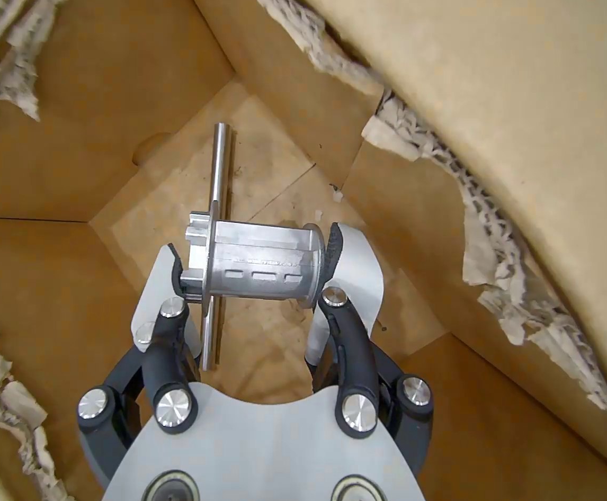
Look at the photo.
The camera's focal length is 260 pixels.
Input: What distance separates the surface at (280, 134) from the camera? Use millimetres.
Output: 221 mm
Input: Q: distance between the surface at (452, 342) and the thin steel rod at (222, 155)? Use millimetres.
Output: 245 mm
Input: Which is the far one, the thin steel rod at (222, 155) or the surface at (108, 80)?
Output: The thin steel rod at (222, 155)
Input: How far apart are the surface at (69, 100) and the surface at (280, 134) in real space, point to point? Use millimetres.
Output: 150 mm
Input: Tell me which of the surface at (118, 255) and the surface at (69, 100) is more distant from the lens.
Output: The surface at (118, 255)
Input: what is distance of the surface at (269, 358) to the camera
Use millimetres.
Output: 238 mm
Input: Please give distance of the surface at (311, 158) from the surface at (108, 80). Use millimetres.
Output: 153 mm
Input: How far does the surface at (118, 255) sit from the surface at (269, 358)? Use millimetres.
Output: 183 mm
